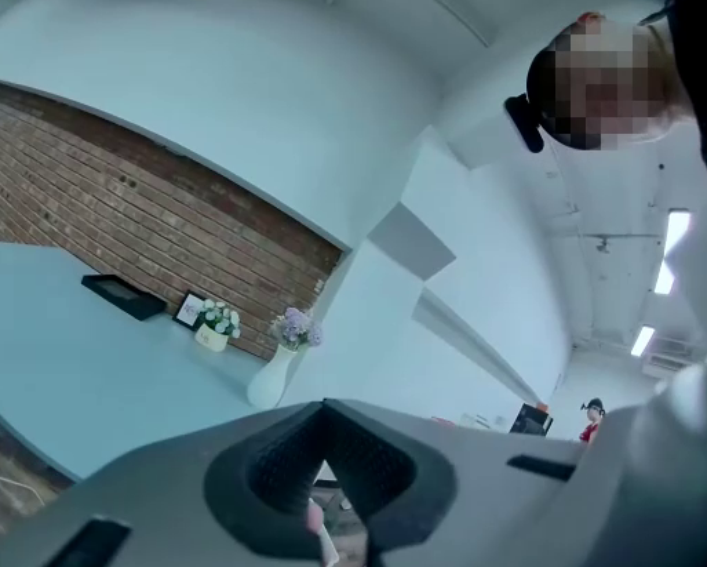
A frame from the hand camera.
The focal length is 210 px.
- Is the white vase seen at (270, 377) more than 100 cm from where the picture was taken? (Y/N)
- N.
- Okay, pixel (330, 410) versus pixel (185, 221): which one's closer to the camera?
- Pixel (330, 410).
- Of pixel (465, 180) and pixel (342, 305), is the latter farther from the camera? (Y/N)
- N.
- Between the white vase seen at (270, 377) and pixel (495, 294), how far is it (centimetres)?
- About 170.7 cm.
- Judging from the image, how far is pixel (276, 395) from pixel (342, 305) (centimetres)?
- About 45.7 cm.
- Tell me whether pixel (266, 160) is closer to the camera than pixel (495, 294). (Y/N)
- Y.
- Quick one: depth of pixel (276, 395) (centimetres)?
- About 53.2 cm.
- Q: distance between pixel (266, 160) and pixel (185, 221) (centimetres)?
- About 45.2 cm.
